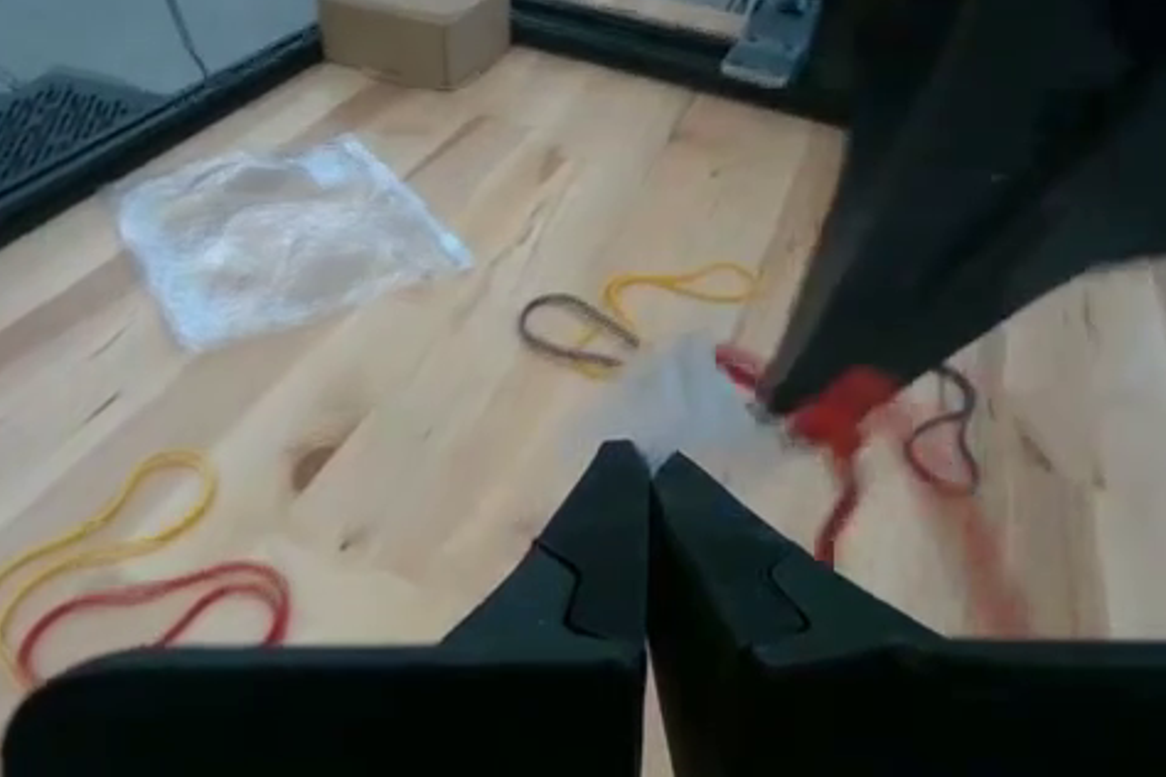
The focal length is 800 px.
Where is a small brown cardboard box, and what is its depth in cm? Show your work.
Location: (414, 18)
Edges: (319, 20), (509, 29)
Size in the image = sqrt((509 - 319)^2 + (29 - 20)^2) = 190 px
Real size ≈ 14.2 cm
Distance = focal length * real size / size in the image = 800 * 14.2 / 190 = 59.8 cm
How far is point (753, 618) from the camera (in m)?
0.061
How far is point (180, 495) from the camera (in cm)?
30.8
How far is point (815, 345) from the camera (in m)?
0.125
